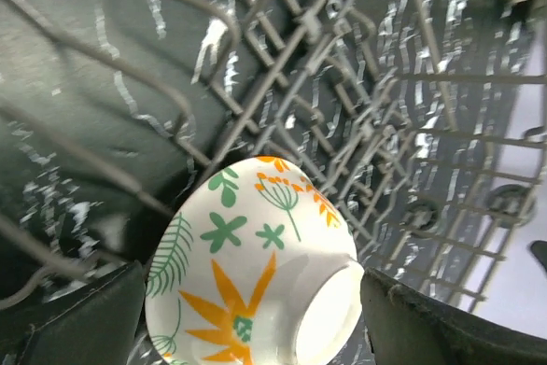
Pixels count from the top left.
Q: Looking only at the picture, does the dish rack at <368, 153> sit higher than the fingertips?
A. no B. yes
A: B
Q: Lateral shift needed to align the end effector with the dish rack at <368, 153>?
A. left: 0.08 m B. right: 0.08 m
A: B
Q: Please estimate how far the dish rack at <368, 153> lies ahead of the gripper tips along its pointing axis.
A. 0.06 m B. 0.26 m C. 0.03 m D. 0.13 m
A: D
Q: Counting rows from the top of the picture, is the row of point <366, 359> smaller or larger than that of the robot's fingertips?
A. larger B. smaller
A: A
